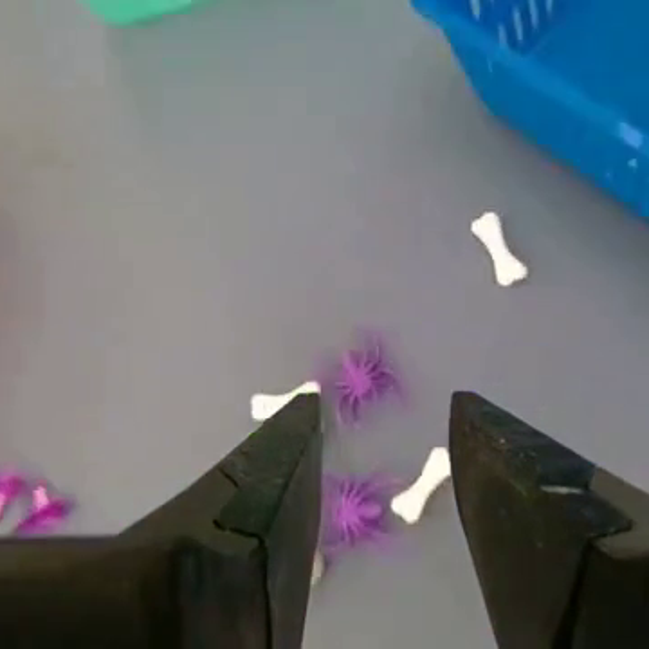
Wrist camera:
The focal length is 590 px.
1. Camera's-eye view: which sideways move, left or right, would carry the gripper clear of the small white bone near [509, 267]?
left
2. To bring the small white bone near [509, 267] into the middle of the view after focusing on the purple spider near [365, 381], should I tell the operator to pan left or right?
right
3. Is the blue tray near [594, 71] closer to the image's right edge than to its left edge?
yes
